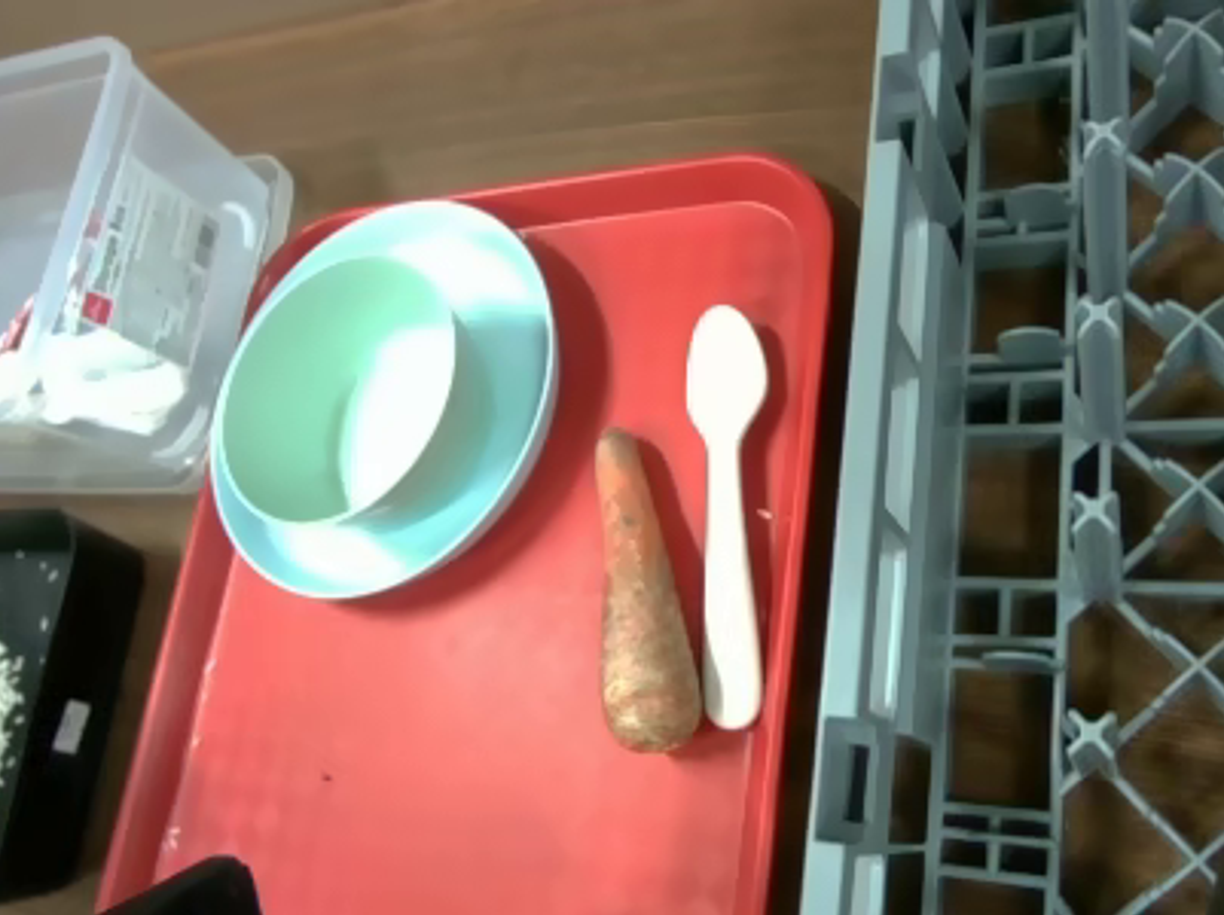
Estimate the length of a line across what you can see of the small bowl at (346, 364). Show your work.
True size: about 12.1 cm
Edges: (277, 520), (396, 262)
Size in pixels = sqrt((396 - 277)^2 + (520 - 262)^2) = 284 px
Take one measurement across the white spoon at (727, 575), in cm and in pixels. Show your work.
True size: about 16.0 cm
Edges: (727, 306), (727, 727)
Size in pixels = 727 - 306 = 421 px
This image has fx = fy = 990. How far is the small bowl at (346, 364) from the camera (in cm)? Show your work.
Distance from the camera = focal length * true size / size in pixels = 990 * 12.1 / 284 = 42.2 cm
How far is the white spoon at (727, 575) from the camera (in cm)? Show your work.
Distance from the camera = focal length * true size / size in pixels = 990 * 16.0 / 421 = 37.6 cm
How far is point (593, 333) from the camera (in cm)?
42.1
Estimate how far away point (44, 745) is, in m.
0.437
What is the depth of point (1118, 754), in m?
0.299
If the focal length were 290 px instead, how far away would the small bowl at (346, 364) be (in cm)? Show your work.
Distance from the camera = focal length * true size / size in pixels = 290 * 12.1 / 284 = 12.4 cm
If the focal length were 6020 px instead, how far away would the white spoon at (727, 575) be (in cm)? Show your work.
Distance from the camera = focal length * true size / size in pixels = 6020 * 16.0 / 421 = 228.8 cm
